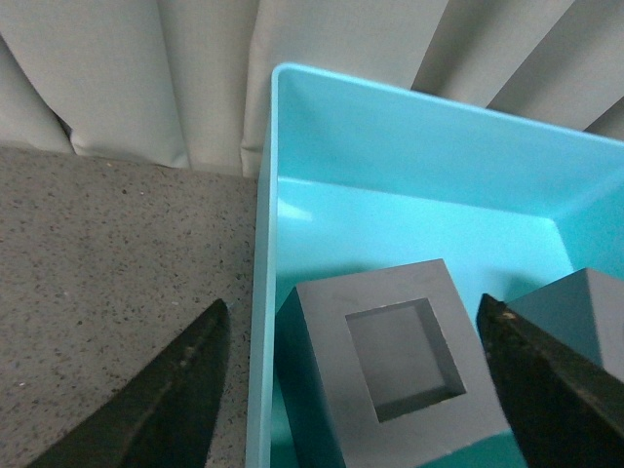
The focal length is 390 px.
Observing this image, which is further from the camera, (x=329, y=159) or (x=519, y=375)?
(x=329, y=159)

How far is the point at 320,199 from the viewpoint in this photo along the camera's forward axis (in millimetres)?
316

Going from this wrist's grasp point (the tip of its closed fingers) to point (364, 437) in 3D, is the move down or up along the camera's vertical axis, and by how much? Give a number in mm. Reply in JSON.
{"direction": "down", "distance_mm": 61}

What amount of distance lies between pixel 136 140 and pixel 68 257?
0.087 meters

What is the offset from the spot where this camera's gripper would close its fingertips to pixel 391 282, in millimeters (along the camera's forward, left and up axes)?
(97, -31, -3)

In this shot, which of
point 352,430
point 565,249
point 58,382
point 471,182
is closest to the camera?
point 352,430

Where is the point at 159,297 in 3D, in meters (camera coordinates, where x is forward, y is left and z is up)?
(0.250, 0.098, -0.037)

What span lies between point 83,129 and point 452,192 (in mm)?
287

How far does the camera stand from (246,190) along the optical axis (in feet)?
1.023

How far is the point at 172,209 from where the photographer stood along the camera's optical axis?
0.286m

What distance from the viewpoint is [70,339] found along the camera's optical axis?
22.3cm

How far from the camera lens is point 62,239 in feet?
0.826

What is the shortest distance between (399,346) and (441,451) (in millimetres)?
48

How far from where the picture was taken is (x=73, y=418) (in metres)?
0.205

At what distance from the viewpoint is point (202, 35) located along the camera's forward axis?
222 mm

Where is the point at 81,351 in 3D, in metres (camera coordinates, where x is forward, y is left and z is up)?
(0.222, 0.132, -0.064)

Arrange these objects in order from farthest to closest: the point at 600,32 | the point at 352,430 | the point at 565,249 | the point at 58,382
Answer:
the point at 565,249 → the point at 600,32 → the point at 58,382 → the point at 352,430

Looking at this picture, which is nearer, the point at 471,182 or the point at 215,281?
the point at 215,281

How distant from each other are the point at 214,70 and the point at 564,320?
0.279m

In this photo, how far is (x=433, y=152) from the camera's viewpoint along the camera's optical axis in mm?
295

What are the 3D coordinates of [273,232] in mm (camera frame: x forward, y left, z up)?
(170, 16, 3)

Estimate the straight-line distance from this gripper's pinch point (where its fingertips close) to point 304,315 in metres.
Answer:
0.076

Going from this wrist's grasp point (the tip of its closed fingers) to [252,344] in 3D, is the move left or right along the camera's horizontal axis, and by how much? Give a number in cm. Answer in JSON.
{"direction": "left", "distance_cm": 4.6}

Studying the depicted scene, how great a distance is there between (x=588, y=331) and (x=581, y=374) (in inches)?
8.20

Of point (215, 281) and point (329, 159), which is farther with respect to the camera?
point (329, 159)

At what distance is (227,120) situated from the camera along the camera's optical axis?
11.00 inches

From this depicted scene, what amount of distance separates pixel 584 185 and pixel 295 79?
11.12 inches
